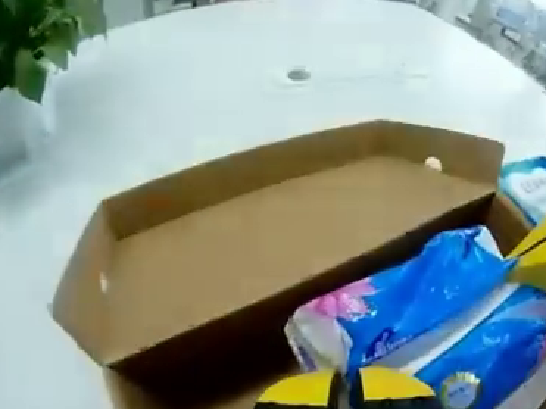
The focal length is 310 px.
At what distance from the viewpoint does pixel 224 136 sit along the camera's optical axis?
0.379 meters

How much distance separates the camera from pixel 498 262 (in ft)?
0.425

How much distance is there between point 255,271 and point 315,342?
7.0 cm

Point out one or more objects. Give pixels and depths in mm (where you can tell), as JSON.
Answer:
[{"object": "open brown shoe box", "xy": [233, 247], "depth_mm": 206}, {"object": "soft blue tissue pack", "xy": [454, 314], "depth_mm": 114}, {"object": "potted plant", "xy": [5, 34]}]

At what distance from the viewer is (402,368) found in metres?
0.106

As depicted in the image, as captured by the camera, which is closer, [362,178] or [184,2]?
[362,178]

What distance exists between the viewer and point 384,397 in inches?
2.79

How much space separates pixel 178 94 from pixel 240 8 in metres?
0.516

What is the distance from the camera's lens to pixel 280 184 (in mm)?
299

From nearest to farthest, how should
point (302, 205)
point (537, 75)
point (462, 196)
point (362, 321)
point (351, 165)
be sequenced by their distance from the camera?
point (362, 321) → point (462, 196) → point (302, 205) → point (351, 165) → point (537, 75)

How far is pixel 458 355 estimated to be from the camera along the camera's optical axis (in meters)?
0.101

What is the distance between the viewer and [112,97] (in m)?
0.471

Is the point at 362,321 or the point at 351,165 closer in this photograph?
the point at 362,321

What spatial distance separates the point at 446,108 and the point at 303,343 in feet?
1.532

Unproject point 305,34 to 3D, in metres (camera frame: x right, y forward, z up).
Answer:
(0.052, 0.616, 0.377)

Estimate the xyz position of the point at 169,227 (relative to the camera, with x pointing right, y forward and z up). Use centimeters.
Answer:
(-9.0, 26.0, -1.8)

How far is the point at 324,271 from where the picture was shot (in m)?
0.162

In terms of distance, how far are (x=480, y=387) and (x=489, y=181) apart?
178mm
